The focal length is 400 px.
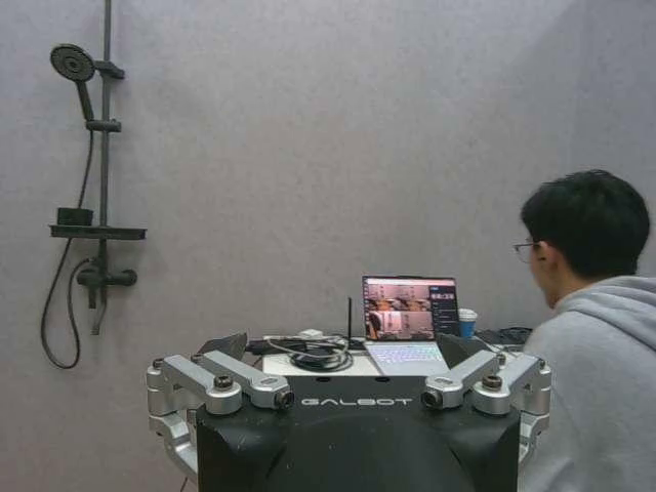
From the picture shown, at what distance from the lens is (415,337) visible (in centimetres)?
136.8

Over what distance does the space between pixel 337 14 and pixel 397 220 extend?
81.1cm

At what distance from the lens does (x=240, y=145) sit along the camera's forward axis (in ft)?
4.857

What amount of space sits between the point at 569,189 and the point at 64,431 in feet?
5.763

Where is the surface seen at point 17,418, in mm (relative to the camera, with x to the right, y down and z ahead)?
(-1100, 613, 1429)

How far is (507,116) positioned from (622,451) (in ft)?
4.580

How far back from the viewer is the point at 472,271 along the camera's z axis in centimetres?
164.0

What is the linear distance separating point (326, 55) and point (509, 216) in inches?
38.37

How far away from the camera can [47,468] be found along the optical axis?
1454 mm

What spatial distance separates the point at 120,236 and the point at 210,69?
67.8cm

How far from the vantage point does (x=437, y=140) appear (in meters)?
1.584

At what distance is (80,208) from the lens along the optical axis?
4.360 ft

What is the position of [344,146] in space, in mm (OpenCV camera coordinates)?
(81, -393, 1534)

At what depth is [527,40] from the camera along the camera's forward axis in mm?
1610

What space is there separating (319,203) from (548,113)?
1.029 metres

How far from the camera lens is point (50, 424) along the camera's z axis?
1.446m

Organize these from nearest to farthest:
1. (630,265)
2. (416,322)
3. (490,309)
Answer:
(630,265) → (416,322) → (490,309)

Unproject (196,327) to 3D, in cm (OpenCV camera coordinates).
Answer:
(-47.7, 29.5, 149.8)

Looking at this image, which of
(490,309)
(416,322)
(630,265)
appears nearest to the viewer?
(630,265)

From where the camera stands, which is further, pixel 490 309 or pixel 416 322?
pixel 490 309

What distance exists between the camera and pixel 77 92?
139.2 centimetres

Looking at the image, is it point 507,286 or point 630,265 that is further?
point 507,286

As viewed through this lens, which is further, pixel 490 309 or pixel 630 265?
pixel 490 309
